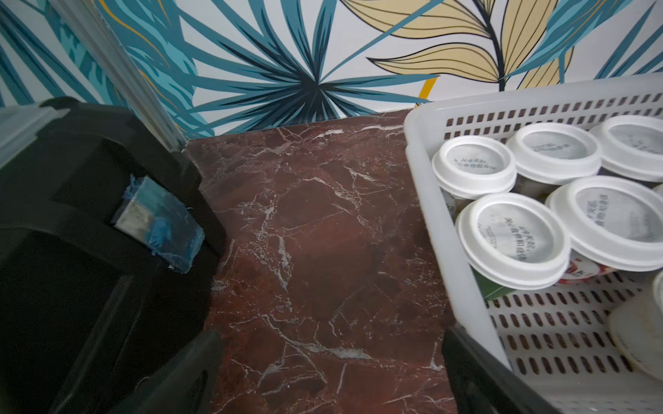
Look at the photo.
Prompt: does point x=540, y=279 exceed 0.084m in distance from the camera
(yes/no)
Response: yes

